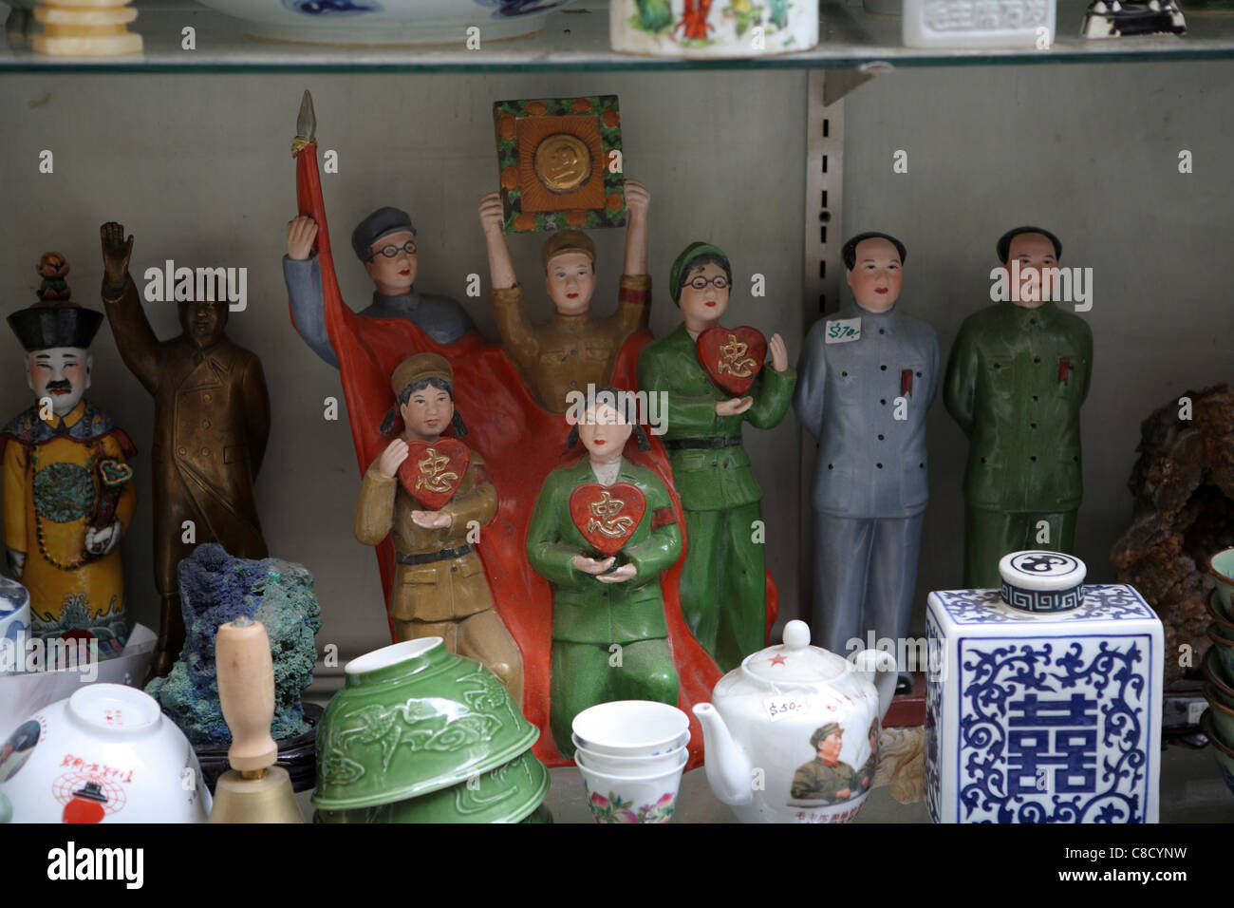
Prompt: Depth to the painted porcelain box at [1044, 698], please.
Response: 1.24 m

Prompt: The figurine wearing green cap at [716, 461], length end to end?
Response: 0.26 m

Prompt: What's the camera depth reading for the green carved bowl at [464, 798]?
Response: 1.23 m

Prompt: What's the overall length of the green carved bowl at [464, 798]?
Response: 0.13 m

